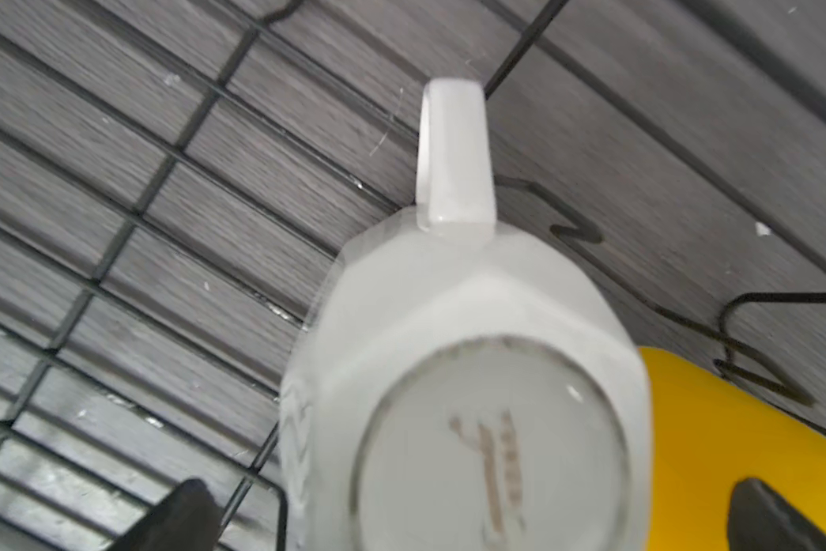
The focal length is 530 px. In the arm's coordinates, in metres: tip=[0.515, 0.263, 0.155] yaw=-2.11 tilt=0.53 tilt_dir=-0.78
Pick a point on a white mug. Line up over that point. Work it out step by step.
White mug: pixel (464, 441)
Going straight down, the gripper lands at: (468, 503)
Offset right in the picture ≈ -0.002 m
Offset up in the picture ≈ 0.014 m
Picture right, in the arm's axes = (cos(yaw), sin(yaw)) = (cos(-2.11), sin(-2.11)) = (-0.513, -0.858)
Picture up, in the arm's axes = (-sin(yaw), cos(yaw)) = (0.858, -0.513)
Move = offset right * picture right + offset up * picture up = -0.002 * (-0.513, -0.858) + 0.014 * (0.858, -0.513) = (0.013, -0.005) m
Target = tip + move = (0.515, 0.263) + (0.013, -0.005) = (0.528, 0.258) m
Distance to move = sqrt(0.013^2 + (-0.005)^2) = 0.014 m
Lined up already (within 0.02 m)? 0.014 < 0.02, so yes
